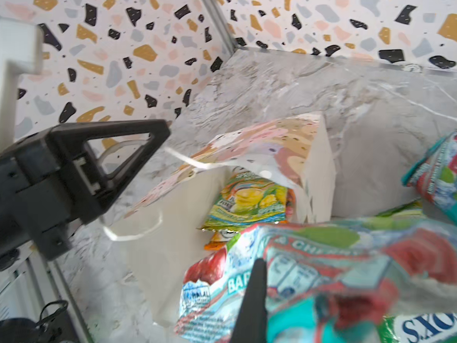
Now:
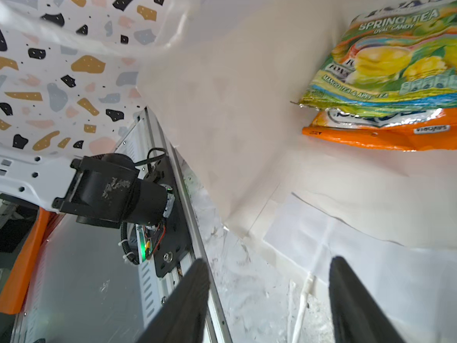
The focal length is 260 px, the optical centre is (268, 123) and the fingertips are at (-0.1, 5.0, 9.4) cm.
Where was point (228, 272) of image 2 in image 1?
out of view
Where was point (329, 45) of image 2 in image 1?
[219, 188]
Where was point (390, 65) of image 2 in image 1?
[253, 199]
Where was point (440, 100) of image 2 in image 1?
[275, 219]
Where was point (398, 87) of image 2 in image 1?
[257, 212]
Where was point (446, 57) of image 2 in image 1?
[276, 195]
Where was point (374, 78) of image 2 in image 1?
[245, 208]
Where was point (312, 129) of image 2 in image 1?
[211, 245]
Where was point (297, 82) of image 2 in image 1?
[200, 215]
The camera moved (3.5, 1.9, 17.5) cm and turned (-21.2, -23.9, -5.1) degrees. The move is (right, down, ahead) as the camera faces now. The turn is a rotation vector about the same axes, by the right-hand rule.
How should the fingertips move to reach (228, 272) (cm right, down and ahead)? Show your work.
In image 1: out of view, so can't triangulate
Depth by eye ≈ 32.1 cm
Right of the camera ≈ -5.0 cm
Down from the camera ≈ 17.3 cm
From the fingertips = (right, down, depth) - fingertips = (-5.0, 17.3, 32.1) - (-0.1, 5.0, 9.4) = (-4.9, 12.3, 22.7) cm
Would the fingertips close on that exact spot? no
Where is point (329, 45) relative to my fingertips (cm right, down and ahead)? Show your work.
In image 1: (219, 188)
Lens distortion: small, but non-square pixels can throw off triangulation
Depth by eye ≈ 29.1 cm
Right of the camera ≈ 6.9 cm
Down from the camera ≈ -8.2 cm
From the fingertips = (right, down, depth) - fingertips = (6.9, -8.2, 29.1) - (-0.1, 5.0, 9.4) = (7.0, -13.2, 19.7) cm
Would the fingertips close on that exact spot? no
